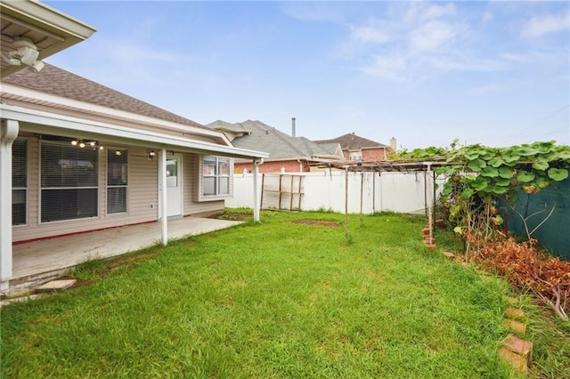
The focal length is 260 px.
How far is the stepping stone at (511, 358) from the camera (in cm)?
219.5
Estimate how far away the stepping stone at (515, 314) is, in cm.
283.8
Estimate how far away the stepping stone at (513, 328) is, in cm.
261.7
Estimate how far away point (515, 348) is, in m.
2.336
